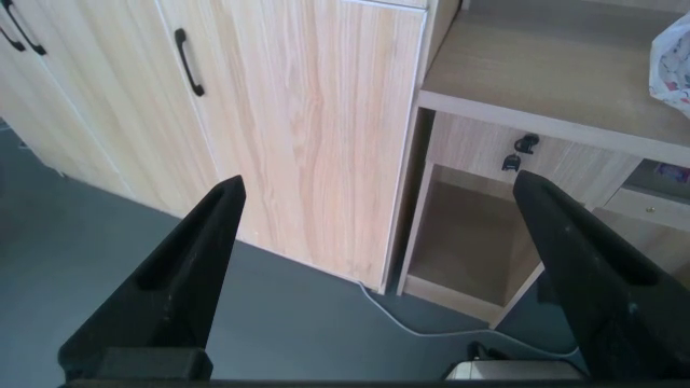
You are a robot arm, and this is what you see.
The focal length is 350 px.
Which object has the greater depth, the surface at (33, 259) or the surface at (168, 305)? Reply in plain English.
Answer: The more distant is the surface at (33, 259).
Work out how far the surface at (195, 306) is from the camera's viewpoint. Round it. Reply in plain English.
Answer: Its depth is about 0.09m.
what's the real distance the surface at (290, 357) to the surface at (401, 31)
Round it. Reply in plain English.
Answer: Around 0.82m, point to point.
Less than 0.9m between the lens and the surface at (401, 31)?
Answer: Yes.
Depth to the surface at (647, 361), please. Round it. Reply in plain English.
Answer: Roughly 0.07m.
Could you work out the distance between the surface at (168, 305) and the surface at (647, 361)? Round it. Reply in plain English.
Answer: Close to 0.10m.
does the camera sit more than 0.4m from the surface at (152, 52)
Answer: Yes.
